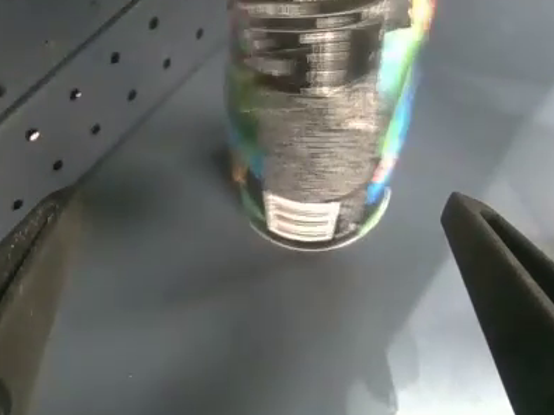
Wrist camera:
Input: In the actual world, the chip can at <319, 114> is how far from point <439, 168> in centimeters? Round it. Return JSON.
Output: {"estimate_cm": 11}
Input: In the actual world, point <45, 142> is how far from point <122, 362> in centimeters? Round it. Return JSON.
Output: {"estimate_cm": 10}
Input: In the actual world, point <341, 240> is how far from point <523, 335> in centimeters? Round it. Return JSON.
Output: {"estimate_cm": 10}
